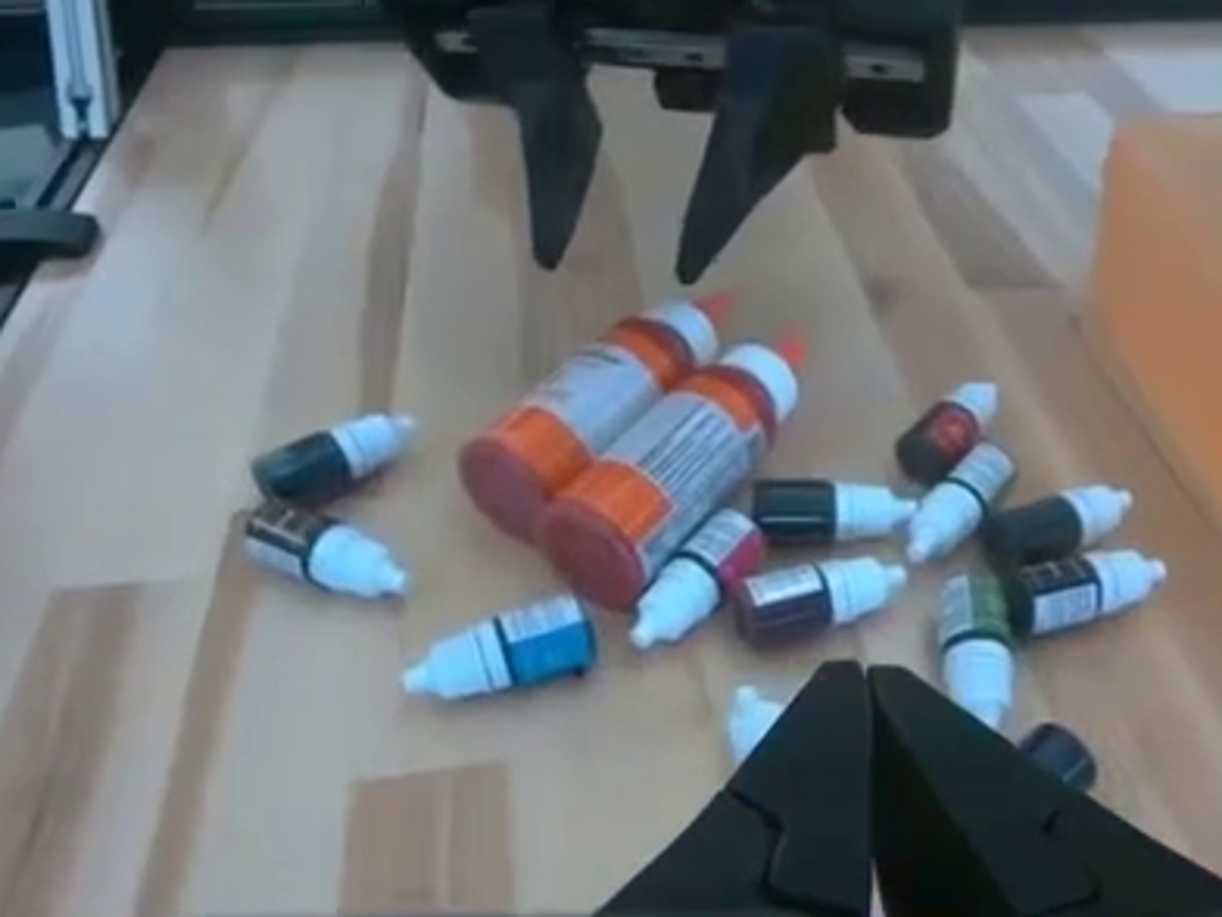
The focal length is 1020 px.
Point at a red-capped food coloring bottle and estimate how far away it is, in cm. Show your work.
Pixel: (678, 463)
Edges: (640, 420), (722, 502)
Span in the image = sqrt((722 - 640)^2 + (502 - 420)^2) = 116 px
Real span: about 3.3 cm
Distance = focal length * real span / span in the image = 1020 * 3.3 / 116 = 29.0 cm
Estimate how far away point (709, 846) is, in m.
0.066
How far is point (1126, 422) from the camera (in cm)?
35.5
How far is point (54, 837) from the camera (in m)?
0.231
